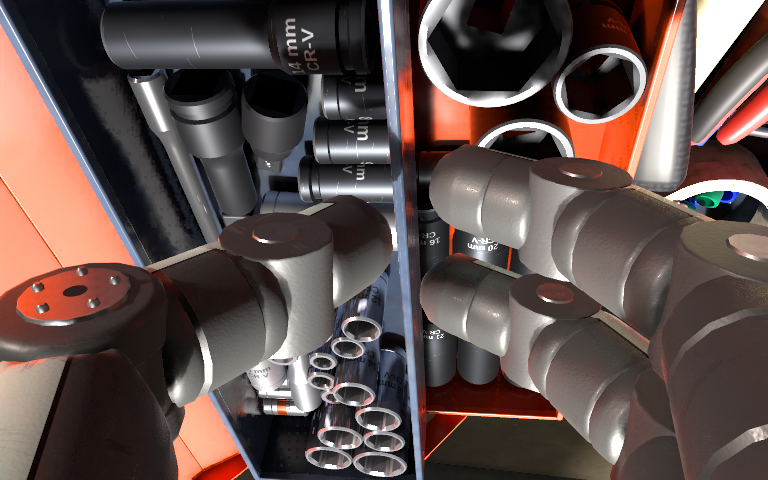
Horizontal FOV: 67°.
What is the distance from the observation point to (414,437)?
27.6 cm

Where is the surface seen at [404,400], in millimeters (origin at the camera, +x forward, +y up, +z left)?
(304, -84, -11)

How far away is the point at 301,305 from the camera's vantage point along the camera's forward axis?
0.394 ft

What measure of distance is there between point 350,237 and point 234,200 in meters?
0.095

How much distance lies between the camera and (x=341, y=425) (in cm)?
28.9

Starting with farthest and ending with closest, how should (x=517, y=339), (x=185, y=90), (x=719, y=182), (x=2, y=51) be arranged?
(x=719, y=182), (x=185, y=90), (x=2, y=51), (x=517, y=339)

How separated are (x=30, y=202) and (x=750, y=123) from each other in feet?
1.126

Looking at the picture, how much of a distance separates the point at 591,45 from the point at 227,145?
0.401 feet

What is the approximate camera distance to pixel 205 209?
23.1 centimetres

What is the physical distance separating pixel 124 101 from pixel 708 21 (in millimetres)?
257

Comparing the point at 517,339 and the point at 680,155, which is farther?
the point at 680,155

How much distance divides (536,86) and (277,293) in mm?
125

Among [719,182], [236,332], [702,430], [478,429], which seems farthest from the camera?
[478,429]

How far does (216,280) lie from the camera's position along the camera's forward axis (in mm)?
107

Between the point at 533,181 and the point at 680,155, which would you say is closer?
the point at 533,181

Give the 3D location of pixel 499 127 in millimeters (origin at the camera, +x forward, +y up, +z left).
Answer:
(206, 40, -41)

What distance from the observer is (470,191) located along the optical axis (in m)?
0.132

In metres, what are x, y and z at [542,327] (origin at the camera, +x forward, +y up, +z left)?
(0.130, -0.020, -0.035)

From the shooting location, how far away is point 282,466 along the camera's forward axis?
0.336 m

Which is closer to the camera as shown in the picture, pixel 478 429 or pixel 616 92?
pixel 616 92

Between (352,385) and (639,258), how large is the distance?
0.601ft

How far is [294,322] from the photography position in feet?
0.398

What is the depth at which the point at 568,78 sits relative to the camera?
0.716 feet
